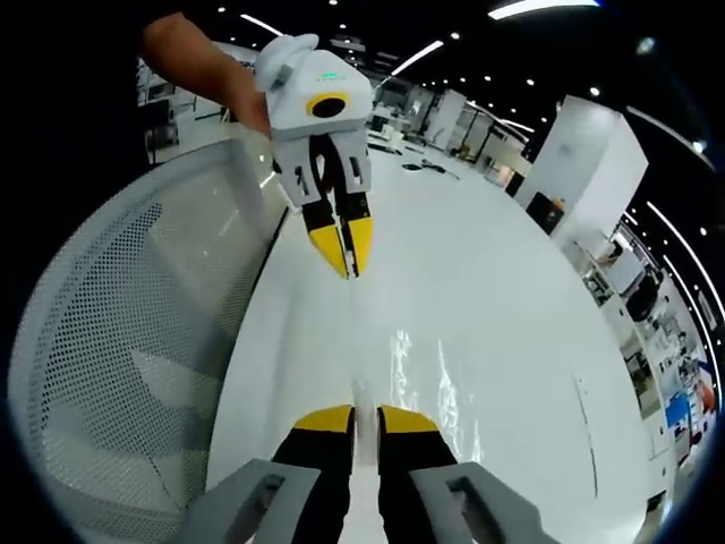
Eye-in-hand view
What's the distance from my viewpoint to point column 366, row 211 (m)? About 0.206m.
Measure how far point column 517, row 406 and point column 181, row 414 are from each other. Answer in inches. About 15.8in.
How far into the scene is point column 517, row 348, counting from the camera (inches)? 13.6in, roughly.
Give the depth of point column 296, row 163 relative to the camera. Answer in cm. 17.4cm, roughly.
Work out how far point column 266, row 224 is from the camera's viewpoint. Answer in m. I'd estimate 0.342m.
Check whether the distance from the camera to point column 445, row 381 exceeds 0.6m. nope
